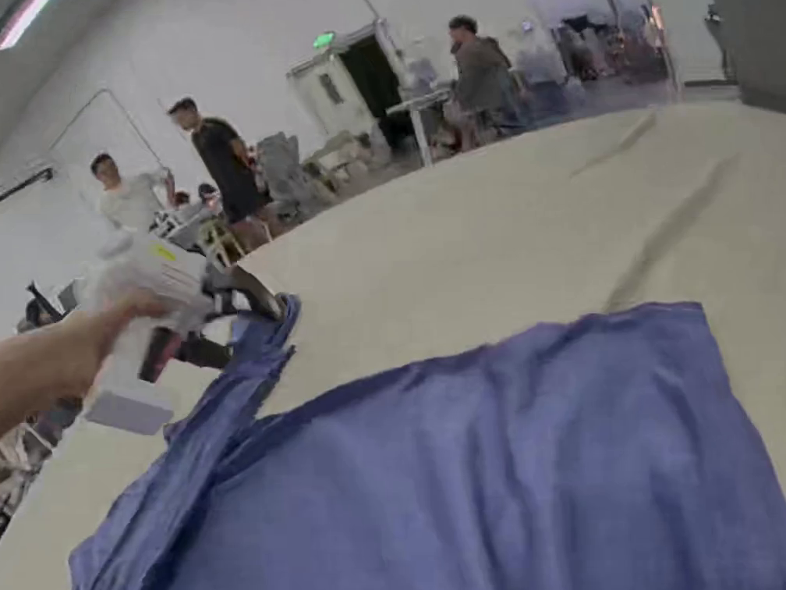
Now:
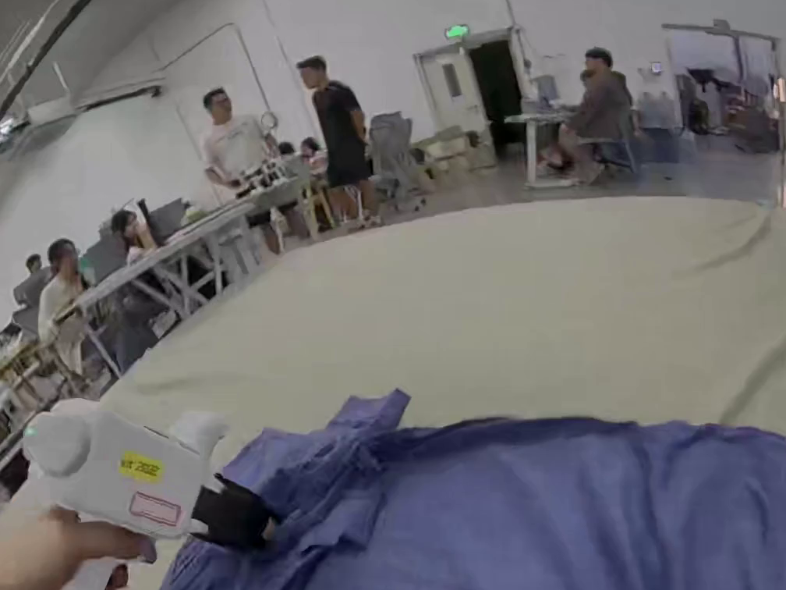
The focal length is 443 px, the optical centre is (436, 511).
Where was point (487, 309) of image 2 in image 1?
[340, 283]
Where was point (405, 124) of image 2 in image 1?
[291, 142]
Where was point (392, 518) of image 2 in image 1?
[214, 544]
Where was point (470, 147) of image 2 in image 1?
[363, 149]
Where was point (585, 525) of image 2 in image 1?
[419, 493]
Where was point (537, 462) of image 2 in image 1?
[367, 428]
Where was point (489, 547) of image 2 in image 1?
[304, 554]
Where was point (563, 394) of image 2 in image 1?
[405, 340]
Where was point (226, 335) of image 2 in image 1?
hidden
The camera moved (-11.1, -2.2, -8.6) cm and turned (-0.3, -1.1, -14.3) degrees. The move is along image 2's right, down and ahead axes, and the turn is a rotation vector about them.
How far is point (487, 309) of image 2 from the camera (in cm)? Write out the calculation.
Same point in image 1: (340, 283)
Lens distortion: too large to triangulate
Depth by eye ≈ 60.1 cm
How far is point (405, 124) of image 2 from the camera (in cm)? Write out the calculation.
Same point in image 1: (291, 142)
Lens distortion: too large to triangulate
Depth by eye ≈ 315.8 cm
